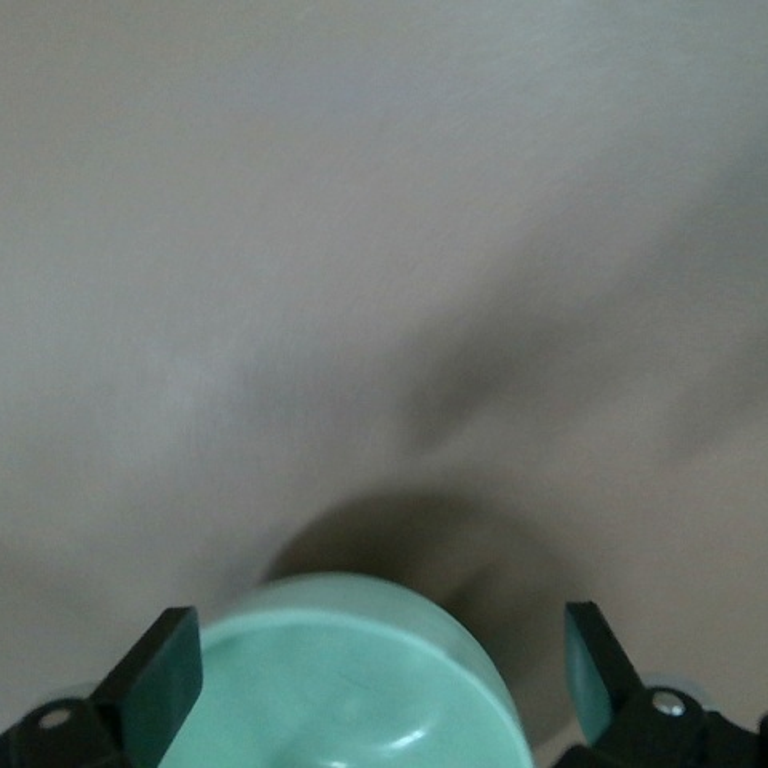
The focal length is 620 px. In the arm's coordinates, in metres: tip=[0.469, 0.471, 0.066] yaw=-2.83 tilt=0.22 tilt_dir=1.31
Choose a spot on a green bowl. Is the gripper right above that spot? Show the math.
Green bowl: pixel (351, 690)
Going straight down, the gripper lands at: (415, 497)
Gap right in the image: about -0.024 m
Gap up in the image: about -0.073 m
Image right, in the arm's axes = (cos(yaw), sin(yaw)) = (cos(-2.83), sin(-2.83)) = (-0.952, -0.307)
Image up, in the arm's axes = (-sin(yaw), cos(yaw)) = (0.307, -0.952)
Move = gap right * image right + gap up * image up = -0.024 * (-0.952, -0.307) + (-0.073) * (0.307, -0.952) = (0.000, 0.077) m
New position = tip + move = (0.469, 0.471) + (0.000, 0.077) = (0.469, 0.548) m
Distance to move = sqrt(0.000^2 + 0.077^2) = 0.077 m
Lined up (within 0.02 m)? 0.077 >= 0.02, so no
